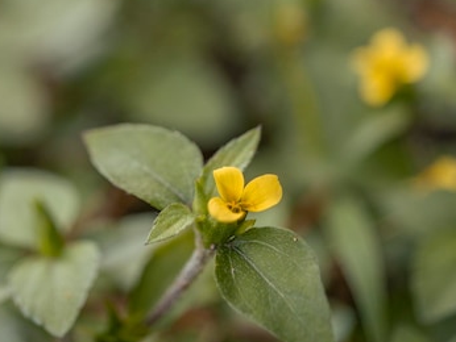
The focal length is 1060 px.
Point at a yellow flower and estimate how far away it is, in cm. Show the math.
Position in the image: (388, 66)
Edge pixels: (360, 92), (415, 44)
Span in pixels = √((415 − 360)² + (92 − 44)²) = 73 px
Actual span ≈ 2.2 cm
Depth = focal length × actual span ÷ span in pixels = 1060 × 2.2 ÷ 73 = 31.9 cm
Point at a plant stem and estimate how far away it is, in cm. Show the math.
Position in the image: (181, 280)
Edge pixels: (149, 325), (206, 247)
Span in pixels = √((206 − 149)² + (325 − 247)²) = 97 px
Actual span ≈ 2.0 cm
Depth = focal length × actual span ÷ span in pixels = 1060 × 2.0 ÷ 97 = 21.9 cm
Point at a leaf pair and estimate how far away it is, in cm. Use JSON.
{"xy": [240, 258], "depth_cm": 20.7}
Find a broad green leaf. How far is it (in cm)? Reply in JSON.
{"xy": [360, 263], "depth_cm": 27.4}
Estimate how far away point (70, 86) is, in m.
0.388
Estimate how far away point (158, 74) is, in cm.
38.8
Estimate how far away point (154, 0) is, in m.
0.408
